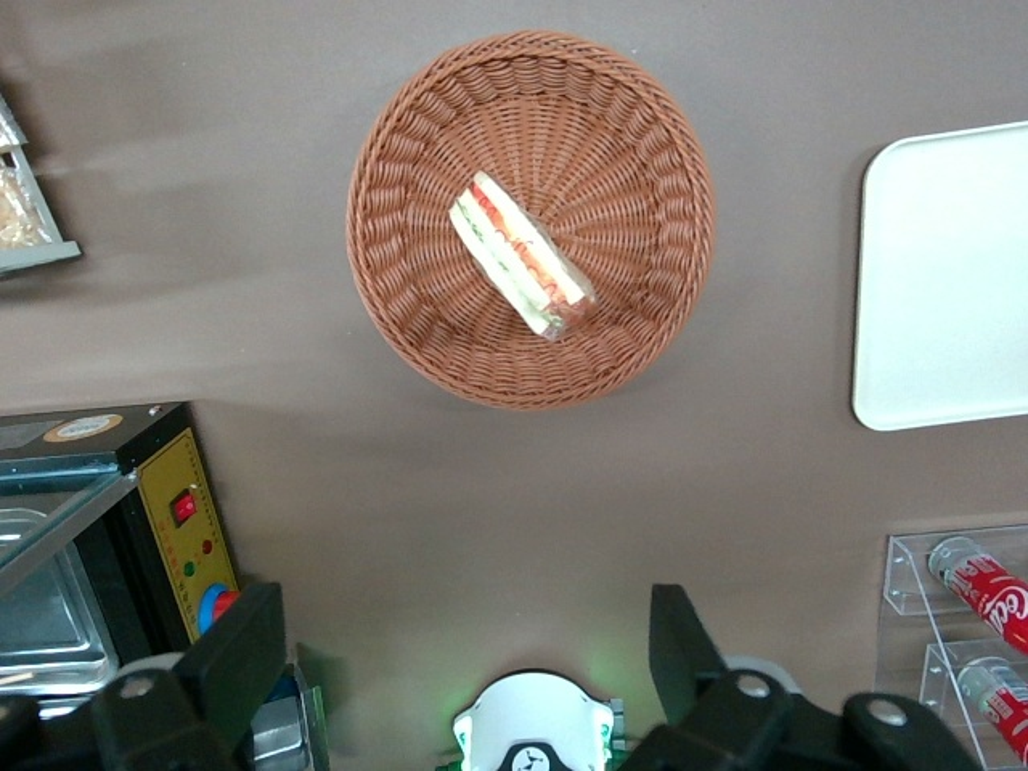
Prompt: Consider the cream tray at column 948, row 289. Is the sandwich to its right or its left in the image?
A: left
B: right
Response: A

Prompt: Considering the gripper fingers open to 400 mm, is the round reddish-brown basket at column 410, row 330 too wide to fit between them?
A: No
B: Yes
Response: A

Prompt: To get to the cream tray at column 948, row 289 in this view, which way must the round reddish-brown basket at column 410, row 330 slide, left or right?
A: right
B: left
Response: A

